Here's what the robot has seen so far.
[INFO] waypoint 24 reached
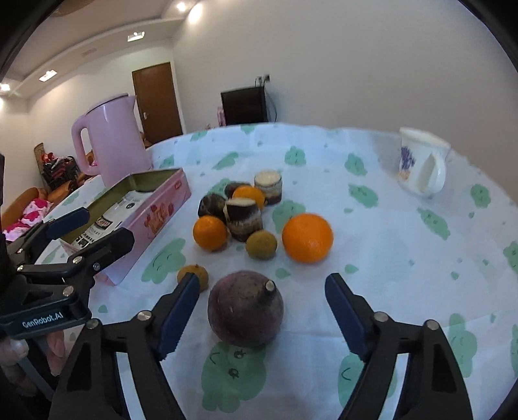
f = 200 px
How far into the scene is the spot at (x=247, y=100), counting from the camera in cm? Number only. 168.5
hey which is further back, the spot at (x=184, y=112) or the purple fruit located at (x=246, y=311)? spot at (x=184, y=112)
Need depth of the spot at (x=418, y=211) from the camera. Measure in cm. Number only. 22.1
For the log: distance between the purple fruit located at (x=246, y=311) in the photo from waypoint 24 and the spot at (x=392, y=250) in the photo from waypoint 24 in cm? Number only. 16.4
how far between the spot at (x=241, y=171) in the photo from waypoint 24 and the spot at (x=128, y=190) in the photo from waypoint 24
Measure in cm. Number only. 23.1
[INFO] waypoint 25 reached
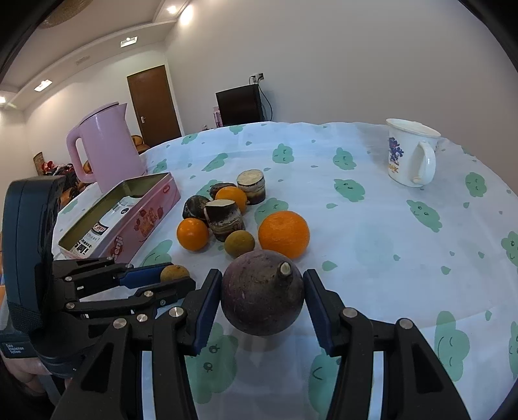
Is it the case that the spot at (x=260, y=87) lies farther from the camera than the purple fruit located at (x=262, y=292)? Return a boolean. True
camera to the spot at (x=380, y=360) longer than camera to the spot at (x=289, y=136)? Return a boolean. False
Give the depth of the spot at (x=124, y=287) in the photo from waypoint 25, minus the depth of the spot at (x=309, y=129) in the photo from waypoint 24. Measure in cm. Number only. -21.7
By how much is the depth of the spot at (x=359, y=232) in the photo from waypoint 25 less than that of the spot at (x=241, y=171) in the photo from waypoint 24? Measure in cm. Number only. 16.6
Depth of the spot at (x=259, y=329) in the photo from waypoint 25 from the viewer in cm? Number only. 9.3
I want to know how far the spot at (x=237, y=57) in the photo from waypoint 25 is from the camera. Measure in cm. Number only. 154.8
